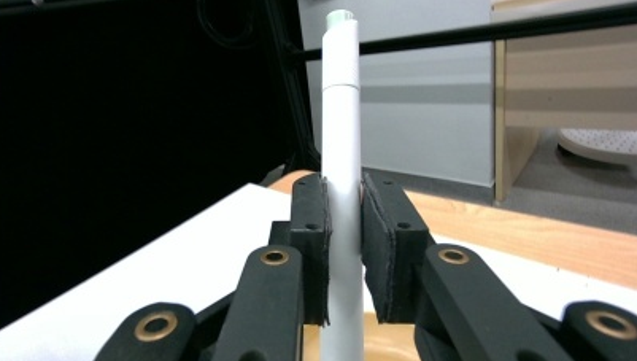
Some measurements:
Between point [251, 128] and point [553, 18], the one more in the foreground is point [553, 18].
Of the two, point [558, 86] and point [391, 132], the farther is point [391, 132].
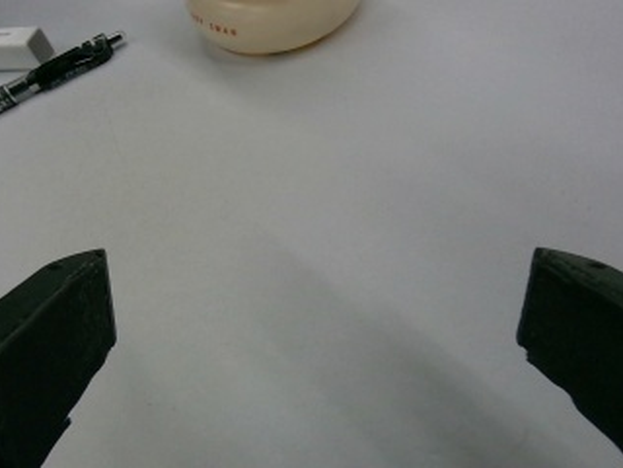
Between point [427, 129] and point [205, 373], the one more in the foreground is point [205, 373].
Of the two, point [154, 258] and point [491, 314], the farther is point [154, 258].
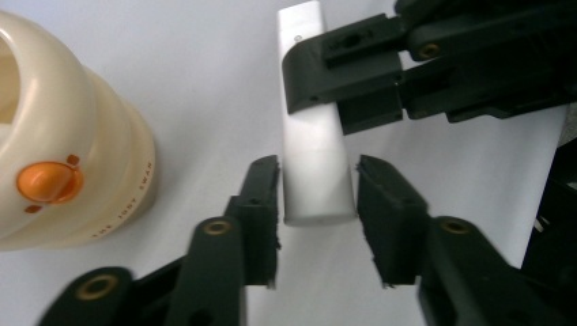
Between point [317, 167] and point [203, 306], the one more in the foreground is point [203, 306].
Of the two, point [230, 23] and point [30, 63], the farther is point [230, 23].
